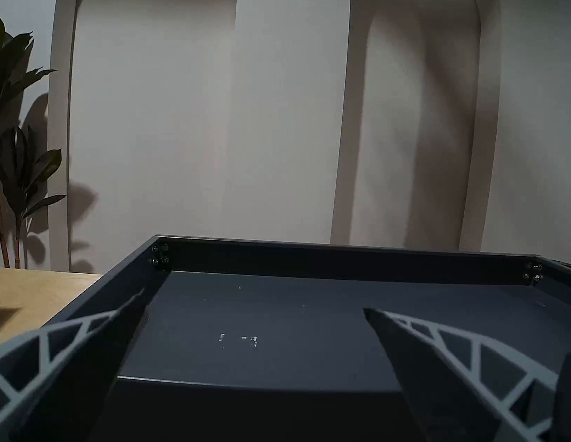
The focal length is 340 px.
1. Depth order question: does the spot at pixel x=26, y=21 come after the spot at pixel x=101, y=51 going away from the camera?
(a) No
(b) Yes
(a)
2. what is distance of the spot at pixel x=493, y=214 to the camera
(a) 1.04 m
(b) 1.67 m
(b)
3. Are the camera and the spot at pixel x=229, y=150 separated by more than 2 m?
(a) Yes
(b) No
(b)
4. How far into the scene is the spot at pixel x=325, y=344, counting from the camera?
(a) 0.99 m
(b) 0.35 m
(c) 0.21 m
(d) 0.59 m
(b)
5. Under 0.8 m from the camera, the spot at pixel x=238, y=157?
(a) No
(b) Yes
(a)
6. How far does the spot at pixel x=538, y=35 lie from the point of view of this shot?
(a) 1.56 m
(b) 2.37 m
(a)
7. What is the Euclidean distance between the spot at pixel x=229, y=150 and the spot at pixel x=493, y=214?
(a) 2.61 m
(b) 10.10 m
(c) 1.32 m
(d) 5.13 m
(c)
